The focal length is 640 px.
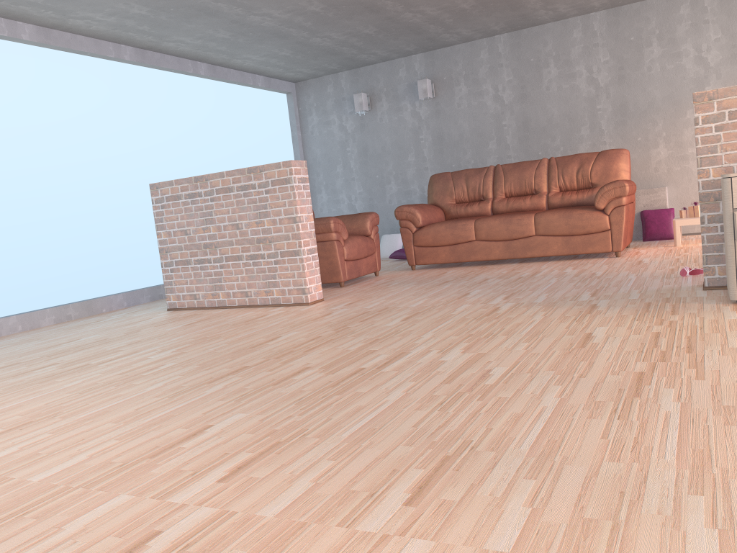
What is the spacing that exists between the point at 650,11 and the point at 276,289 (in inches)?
195

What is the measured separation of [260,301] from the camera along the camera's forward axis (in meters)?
4.88

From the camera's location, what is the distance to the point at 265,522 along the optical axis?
1.36 meters

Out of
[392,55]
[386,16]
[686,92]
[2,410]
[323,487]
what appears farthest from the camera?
[392,55]

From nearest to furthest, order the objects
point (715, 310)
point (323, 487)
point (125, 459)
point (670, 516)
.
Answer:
point (670, 516), point (323, 487), point (125, 459), point (715, 310)

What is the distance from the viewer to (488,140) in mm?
7576

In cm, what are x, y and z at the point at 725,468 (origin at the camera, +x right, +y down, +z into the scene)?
(76, 41, 137)

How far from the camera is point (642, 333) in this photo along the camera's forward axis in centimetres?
266

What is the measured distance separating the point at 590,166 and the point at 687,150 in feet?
4.31

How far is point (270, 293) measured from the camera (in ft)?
15.8

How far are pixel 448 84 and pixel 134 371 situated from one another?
5.79 meters

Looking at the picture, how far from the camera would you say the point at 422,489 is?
143 cm

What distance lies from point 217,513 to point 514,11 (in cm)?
624

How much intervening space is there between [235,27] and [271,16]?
16.3 inches

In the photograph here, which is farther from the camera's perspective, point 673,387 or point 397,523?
point 673,387

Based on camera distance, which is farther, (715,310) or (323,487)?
(715,310)

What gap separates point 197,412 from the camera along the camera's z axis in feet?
7.34

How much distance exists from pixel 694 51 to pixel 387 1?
324cm

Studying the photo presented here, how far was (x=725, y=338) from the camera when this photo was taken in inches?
95.3

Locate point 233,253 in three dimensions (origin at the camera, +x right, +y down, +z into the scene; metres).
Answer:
(-1.04, -0.18, 4.93)

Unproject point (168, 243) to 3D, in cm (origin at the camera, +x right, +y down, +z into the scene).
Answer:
(-164, -27, 522)

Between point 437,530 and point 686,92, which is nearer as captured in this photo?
point 437,530

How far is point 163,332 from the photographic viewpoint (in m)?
4.18
